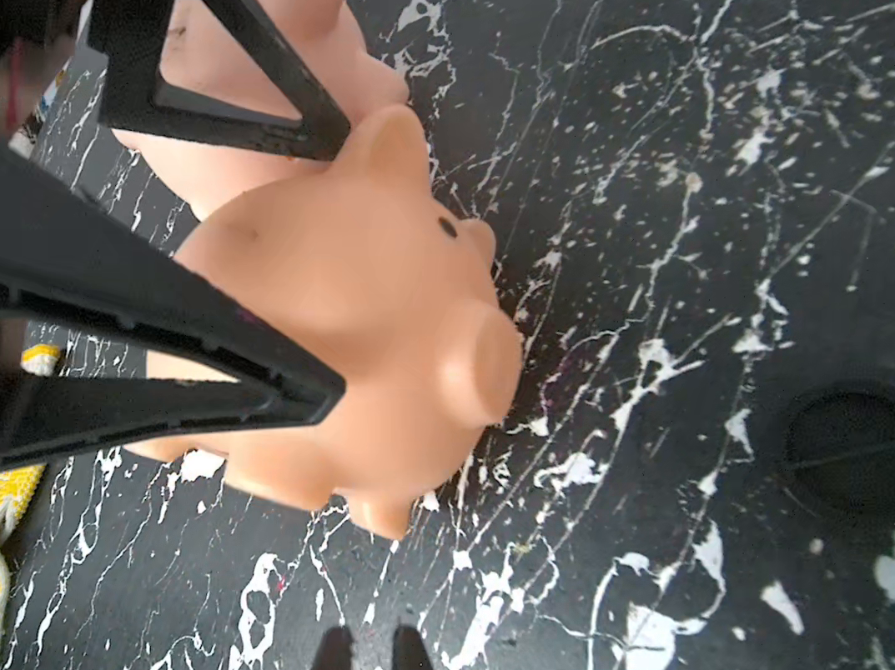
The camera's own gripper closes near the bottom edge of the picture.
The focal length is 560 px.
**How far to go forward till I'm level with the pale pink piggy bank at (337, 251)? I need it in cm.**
6.7

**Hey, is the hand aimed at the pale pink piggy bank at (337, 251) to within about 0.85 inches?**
no

